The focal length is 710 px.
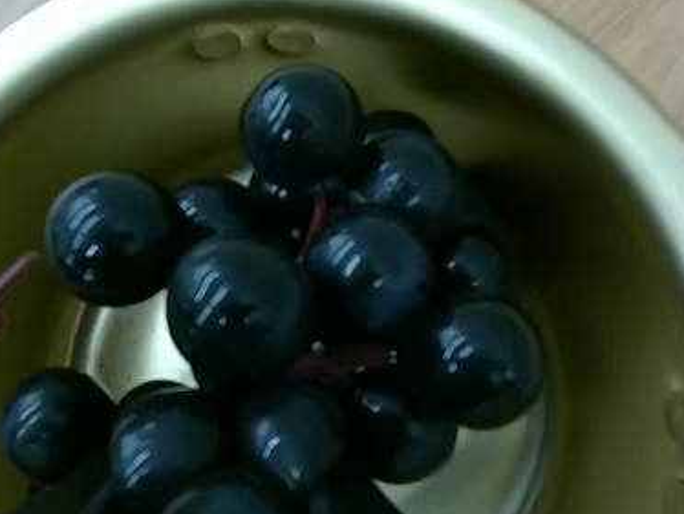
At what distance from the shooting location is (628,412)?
13.9 cm

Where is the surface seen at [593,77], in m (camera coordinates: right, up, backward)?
(0.040, 0.029, -0.114)

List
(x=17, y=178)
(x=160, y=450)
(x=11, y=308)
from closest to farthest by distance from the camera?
(x=160, y=450), (x=17, y=178), (x=11, y=308)

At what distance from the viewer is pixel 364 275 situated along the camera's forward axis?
0.331 ft

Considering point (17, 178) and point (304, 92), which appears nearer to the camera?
point (304, 92)

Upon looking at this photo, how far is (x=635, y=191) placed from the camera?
0.115 m

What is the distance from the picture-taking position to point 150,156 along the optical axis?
0.526 feet

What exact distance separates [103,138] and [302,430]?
3.30 inches

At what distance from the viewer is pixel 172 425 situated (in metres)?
0.093

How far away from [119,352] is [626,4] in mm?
163

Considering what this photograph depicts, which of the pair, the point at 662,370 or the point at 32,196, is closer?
the point at 662,370

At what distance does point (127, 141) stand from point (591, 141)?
9.4 centimetres

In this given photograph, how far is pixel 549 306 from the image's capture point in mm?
164

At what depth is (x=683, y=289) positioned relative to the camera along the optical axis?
0.371 feet

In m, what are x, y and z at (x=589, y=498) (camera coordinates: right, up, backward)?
(0.052, -0.051, -0.151)

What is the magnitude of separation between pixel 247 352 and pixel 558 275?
0.084 metres

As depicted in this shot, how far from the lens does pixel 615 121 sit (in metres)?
0.114

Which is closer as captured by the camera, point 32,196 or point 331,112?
point 331,112

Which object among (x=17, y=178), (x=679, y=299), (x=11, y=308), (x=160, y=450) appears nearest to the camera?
(x=160, y=450)

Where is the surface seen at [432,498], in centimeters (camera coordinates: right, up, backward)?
(2.2, -6.0, -17.5)

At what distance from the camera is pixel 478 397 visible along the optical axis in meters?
0.101

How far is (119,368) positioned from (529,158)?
116 millimetres
